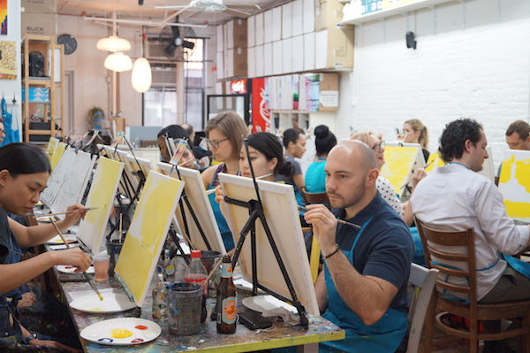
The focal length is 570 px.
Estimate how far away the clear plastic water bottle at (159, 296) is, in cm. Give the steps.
Opposite edges: (158, 273), (158, 319)
Physical size ≈ 15.4 cm
Size in the image = 319 - 273 = 46 px
Distance = focal length · physical size / size in the image = 570 · 15.4 / 46 = 190.8 cm
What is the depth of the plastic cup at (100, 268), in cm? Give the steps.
Opposite edges: (101, 252), (101, 281)
Physical size ≈ 12.3 cm
Size in the image = 281 - 252 = 29 px
Distance = focal length · physical size / size in the image = 570 · 12.3 / 29 = 241.8 cm
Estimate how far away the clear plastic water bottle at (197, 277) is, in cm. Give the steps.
Opposite edges: (192, 250), (202, 322)
Physical size ≈ 24.7 cm
Size in the image = √((202 - 192)² + (322 - 250)²) = 73 px
Distance = focal length · physical size / size in the image = 570 · 24.7 / 73 = 192.9 cm
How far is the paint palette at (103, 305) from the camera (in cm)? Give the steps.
Opposite edges: (70, 307), (133, 301)
Physical size ≈ 22.7 cm
Size in the image = √((133 - 70)² + (307 - 301)²) = 63 px
Distance = focal length · physical size / size in the image = 570 · 22.7 / 63 = 205.4 cm
